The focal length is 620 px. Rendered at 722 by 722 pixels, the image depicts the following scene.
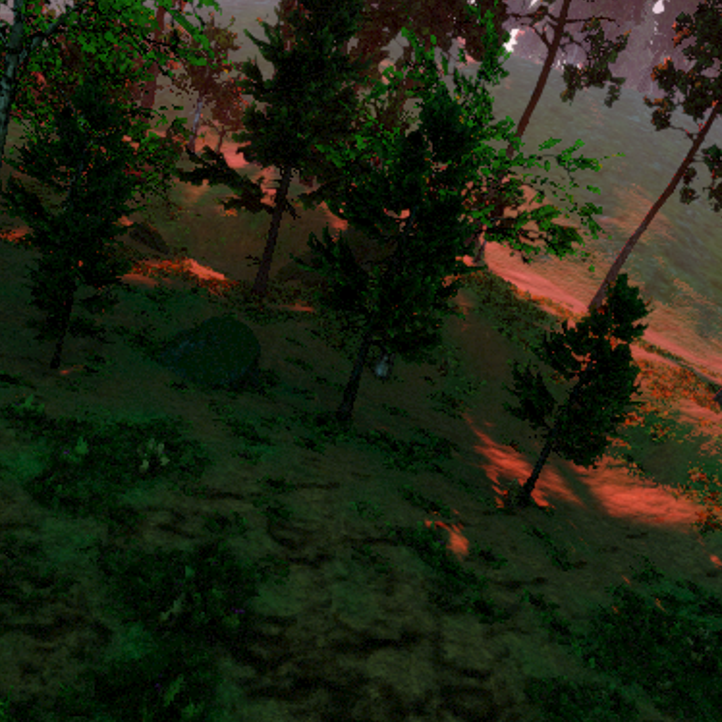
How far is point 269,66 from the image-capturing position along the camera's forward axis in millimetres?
80469

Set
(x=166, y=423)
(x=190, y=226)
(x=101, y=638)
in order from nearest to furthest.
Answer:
1. (x=101, y=638)
2. (x=166, y=423)
3. (x=190, y=226)

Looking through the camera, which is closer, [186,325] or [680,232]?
[186,325]

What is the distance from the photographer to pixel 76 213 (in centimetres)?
1511

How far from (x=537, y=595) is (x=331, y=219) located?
28.2 meters

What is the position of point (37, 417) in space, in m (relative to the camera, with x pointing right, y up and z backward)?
(-6.13, -1.14, -11.95)

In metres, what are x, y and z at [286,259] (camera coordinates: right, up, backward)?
(-3.98, 5.30, -34.13)

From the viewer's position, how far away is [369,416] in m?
18.7

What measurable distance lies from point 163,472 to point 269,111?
18.1 m

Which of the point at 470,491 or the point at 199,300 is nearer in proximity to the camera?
the point at 470,491

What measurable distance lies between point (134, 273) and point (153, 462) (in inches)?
575

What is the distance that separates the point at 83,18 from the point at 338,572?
19259mm

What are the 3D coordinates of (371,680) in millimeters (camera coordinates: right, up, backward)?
(144, -4328, -8003)

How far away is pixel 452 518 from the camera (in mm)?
13720

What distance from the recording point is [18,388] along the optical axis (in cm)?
1293

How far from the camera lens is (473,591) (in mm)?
10970

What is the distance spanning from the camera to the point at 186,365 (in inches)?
674

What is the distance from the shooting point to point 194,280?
27.1 meters

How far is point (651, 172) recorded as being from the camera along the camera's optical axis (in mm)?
73104

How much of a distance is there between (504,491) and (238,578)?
8.56 meters

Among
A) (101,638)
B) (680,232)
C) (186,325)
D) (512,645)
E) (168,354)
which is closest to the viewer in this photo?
(101,638)

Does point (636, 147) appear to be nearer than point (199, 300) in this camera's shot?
No

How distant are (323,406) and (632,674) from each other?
10813 mm
